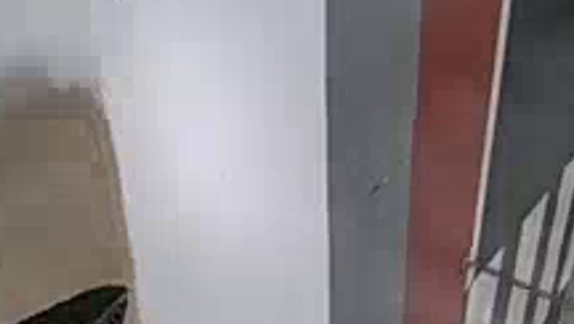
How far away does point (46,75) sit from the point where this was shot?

Estimated at 13.1 inches.

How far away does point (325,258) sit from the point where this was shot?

Estimated at 23.8 inches.

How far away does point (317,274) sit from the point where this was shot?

Estimated at 23.7 inches.

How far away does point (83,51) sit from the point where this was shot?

Estimated at 13.5 inches.

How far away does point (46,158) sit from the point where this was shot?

Estimated at 13.8 inches.

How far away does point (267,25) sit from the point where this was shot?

Estimated at 17.2 inches.

